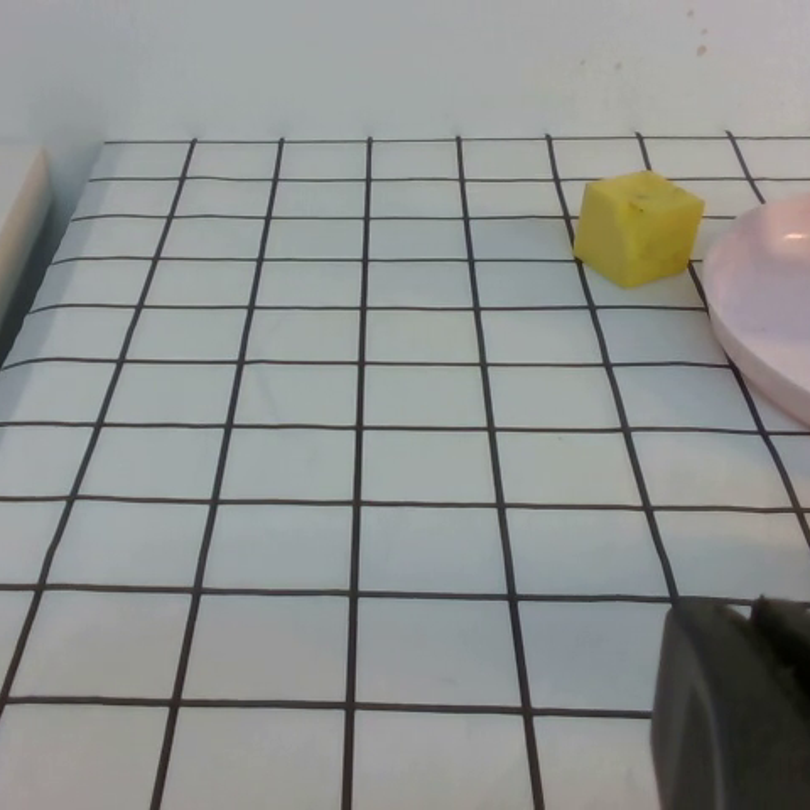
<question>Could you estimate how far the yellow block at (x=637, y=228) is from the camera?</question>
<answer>It's roughly 50.0 cm from the lens.</answer>
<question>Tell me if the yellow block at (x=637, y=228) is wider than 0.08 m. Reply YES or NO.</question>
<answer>NO</answer>
